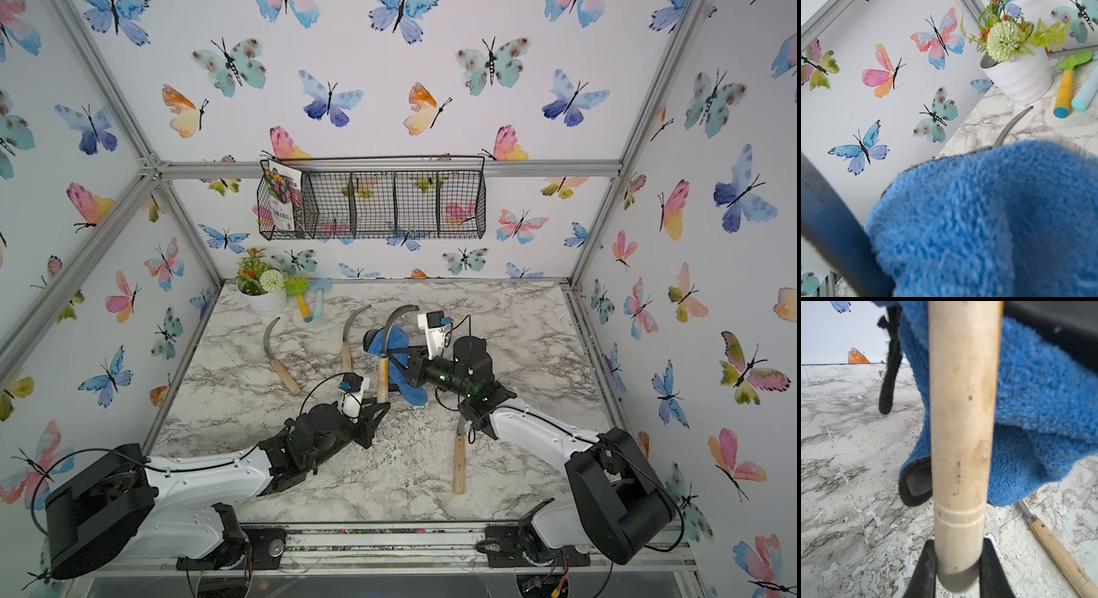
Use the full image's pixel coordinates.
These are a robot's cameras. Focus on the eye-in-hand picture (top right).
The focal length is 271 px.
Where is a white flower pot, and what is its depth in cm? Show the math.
Location: (1020, 78)
Edges: (992, 82), (1053, 75)
Apparent size = √((1053 - 992)² + (82 - 75)²) = 61 px
Real size ≈ 12.4 cm
Distance from the camera = focal length × real size / apparent size = 271 × 12.4 / 61 = 55.1 cm
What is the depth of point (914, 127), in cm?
74.2
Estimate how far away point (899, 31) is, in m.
0.69
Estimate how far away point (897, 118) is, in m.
0.72
